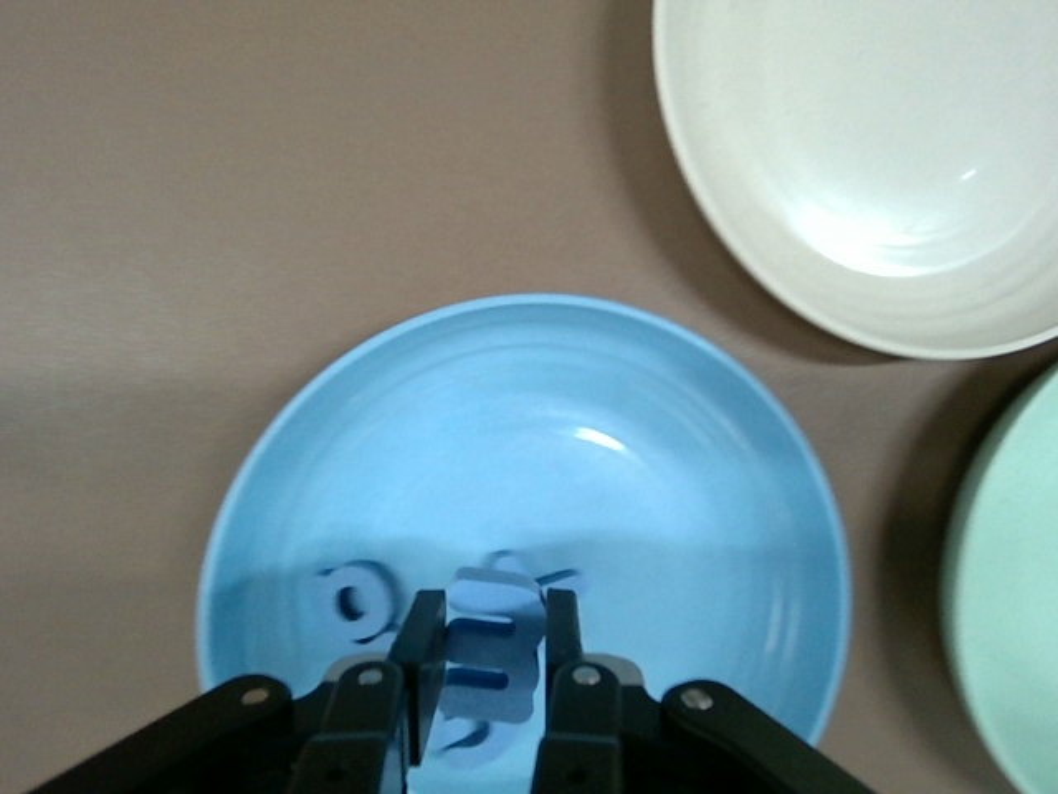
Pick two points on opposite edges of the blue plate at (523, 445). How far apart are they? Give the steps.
Real size ≈ 19.1 cm
Edges: (200, 598), (827, 488)
Size in pixels = √((827 - 200)² + (598 - 488)²) = 637 px
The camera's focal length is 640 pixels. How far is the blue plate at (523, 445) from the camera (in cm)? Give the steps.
Distance from the camera = focal length × real size / size in pixels = 640 × 19.1 / 637 = 19.2 cm
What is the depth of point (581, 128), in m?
0.21
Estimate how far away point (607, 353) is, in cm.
20.2
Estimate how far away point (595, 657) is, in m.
0.14
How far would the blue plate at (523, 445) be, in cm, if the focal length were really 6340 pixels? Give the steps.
Distance from the camera = focal length × real size / size in pixels = 6340 × 19.1 / 637 = 190.1 cm
